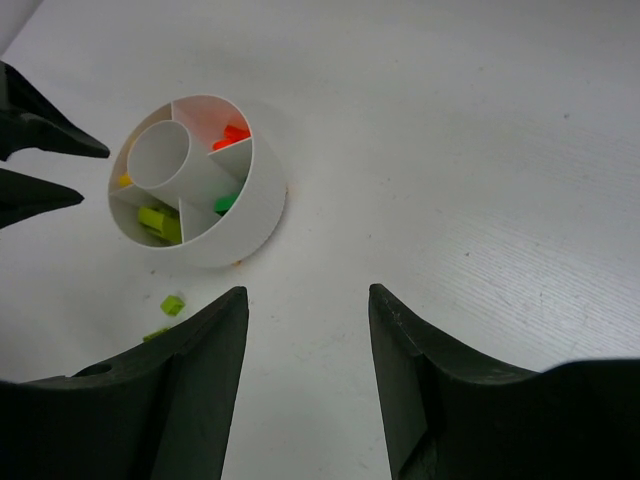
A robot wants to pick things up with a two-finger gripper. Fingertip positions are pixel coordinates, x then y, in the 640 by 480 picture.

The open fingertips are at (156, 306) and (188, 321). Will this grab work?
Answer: Yes

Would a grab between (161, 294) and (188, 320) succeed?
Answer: Yes

